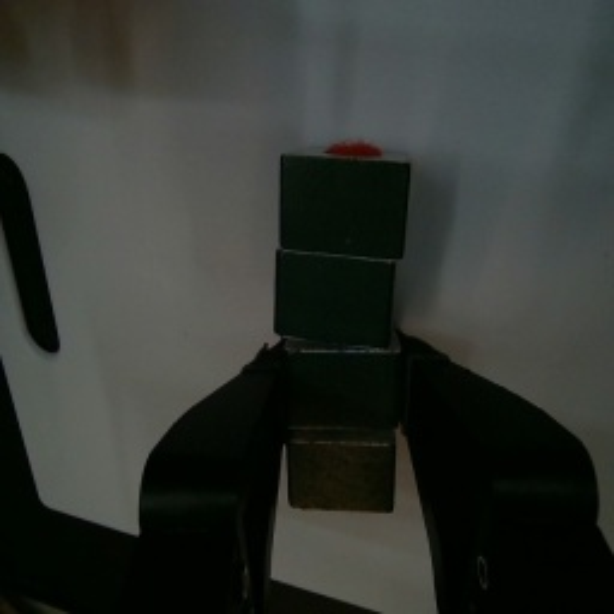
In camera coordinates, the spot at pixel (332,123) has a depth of 14.4 cm.
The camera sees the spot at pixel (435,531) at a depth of 10.4 cm.
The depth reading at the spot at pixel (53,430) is 24.2 cm.
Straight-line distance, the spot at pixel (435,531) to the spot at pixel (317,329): 5.5 cm.
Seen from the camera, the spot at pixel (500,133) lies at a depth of 13.2 cm.
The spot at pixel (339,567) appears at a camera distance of 21.3 cm.
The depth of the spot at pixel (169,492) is 7.0 cm.
